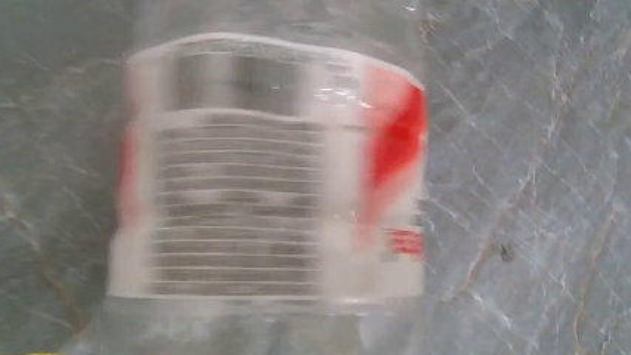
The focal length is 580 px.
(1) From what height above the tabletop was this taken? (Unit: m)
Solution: 0.153 metres
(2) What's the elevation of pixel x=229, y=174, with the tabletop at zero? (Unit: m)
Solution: 0.059 metres
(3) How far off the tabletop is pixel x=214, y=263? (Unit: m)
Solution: 0.056 metres
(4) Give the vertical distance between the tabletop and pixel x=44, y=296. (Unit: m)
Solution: 0.000 metres
